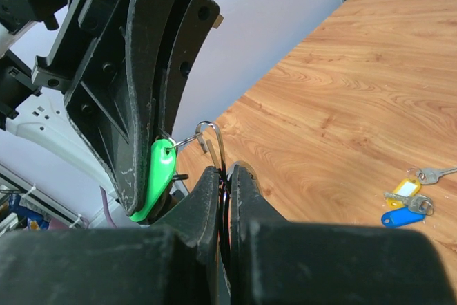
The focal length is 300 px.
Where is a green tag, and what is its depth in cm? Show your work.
Position in the image: (164, 158)
Endpoints: (145, 218), (169, 140)
Size in pixels = √((169 − 145)² + (218 − 140)²) = 82 px
True size ≈ 4.0 cm
Distance from the camera = focal length × true size / size in pixels = 300 × 4.0 / 82 = 14.6 cm
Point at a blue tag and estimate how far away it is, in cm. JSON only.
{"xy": [397, 218], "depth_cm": 34.8}
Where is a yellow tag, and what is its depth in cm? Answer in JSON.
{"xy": [408, 187], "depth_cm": 36.7}
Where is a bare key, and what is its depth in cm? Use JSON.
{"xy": [429, 175], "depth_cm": 36.3}
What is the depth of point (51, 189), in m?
0.747
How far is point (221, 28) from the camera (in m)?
0.787
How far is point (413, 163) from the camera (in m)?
0.389
